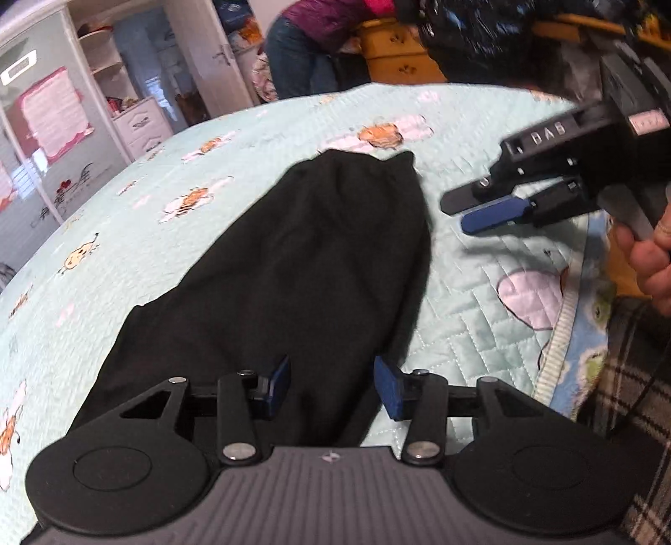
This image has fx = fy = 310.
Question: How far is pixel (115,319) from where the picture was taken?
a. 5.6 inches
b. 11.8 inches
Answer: b. 11.8 inches

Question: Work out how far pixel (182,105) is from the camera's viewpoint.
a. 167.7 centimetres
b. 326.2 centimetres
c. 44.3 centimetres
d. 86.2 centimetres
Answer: b. 326.2 centimetres

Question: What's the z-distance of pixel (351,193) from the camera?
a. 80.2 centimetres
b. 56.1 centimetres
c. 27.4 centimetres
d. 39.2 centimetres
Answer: c. 27.4 centimetres

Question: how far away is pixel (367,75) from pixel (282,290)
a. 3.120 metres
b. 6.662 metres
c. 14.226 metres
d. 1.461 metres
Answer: d. 1.461 metres

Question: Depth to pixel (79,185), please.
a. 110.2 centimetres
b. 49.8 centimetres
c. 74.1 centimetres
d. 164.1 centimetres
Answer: d. 164.1 centimetres

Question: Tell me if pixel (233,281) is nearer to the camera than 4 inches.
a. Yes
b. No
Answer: b. No

